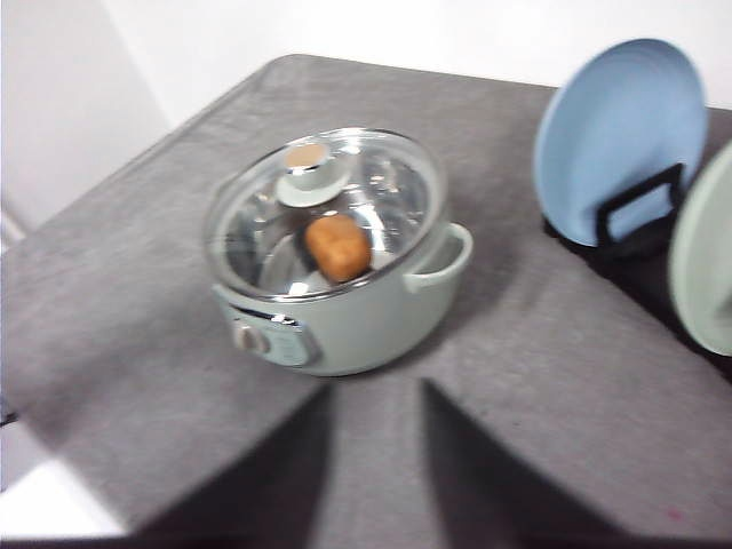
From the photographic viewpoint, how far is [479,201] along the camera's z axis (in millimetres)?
659

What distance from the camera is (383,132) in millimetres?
535

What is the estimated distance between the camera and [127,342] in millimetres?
623

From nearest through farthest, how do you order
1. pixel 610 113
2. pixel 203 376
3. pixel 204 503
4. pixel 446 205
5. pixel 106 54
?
pixel 204 503, pixel 446 205, pixel 610 113, pixel 203 376, pixel 106 54

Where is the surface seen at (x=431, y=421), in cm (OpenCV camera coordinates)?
(1.1, 2.9, 10.2)

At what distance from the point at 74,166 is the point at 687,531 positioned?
1.600 m

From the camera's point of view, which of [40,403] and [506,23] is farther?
[506,23]

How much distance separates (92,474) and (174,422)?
89mm

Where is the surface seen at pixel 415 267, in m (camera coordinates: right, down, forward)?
(0.033, -0.005, 0.436)

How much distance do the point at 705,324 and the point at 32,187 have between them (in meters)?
1.560

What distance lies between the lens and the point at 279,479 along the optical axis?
8.0 centimetres

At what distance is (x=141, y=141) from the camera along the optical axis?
157.8 cm

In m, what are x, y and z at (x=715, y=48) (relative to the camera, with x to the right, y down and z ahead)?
(0.422, -0.279, 0.643)

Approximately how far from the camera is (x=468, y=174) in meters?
0.700

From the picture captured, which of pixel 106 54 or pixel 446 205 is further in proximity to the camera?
pixel 106 54

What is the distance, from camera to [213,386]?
1.812 ft

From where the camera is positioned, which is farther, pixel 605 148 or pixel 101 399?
pixel 101 399

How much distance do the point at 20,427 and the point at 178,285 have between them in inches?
9.05

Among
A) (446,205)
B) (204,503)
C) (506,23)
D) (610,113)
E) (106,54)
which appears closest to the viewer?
(204,503)

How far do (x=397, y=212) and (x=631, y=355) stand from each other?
269 millimetres

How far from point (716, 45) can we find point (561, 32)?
0.198m

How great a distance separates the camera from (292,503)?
0.251 feet

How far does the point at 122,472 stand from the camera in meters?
0.506
